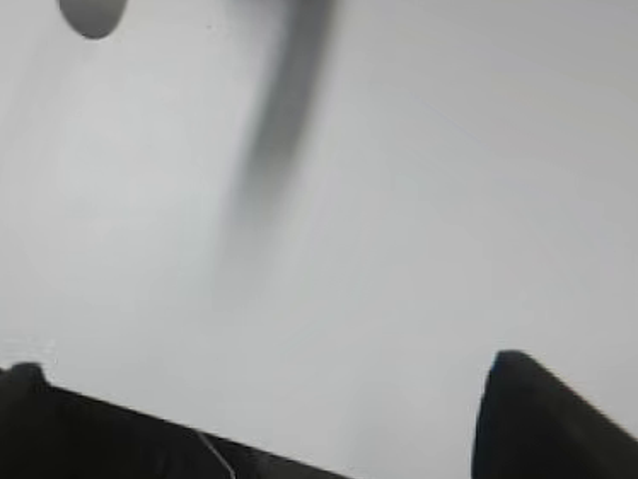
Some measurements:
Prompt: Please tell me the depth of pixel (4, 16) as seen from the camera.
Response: 13in

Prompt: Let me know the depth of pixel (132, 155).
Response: 13in

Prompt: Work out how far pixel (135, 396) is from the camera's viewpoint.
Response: 13in

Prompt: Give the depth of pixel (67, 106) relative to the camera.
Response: 13in

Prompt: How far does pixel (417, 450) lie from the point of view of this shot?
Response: 13in

